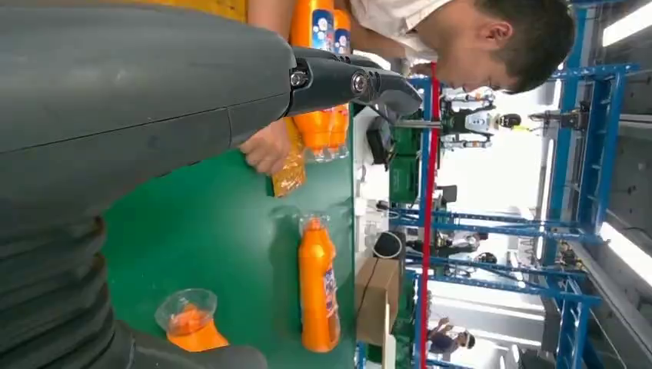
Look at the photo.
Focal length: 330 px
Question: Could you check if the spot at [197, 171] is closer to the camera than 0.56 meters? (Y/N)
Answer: Y

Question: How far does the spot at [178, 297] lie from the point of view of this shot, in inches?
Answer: 14.6

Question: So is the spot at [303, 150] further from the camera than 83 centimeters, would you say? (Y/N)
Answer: N

